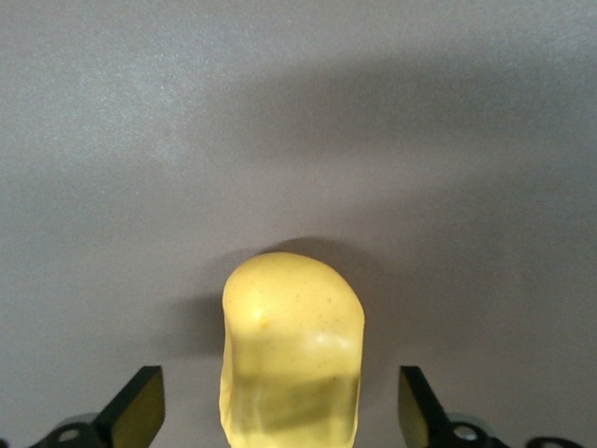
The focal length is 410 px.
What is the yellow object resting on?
The yellow object is resting on a plain grey surface.
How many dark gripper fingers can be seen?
Two fingers
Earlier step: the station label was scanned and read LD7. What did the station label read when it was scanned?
The station label read LD7.
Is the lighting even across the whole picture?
No, there are soft shadows over parts of the scene and brighter patches elsewhere.
Checking: how far is the potato located at [292, 351] from my camera right now? A rough figure will do.
14cm
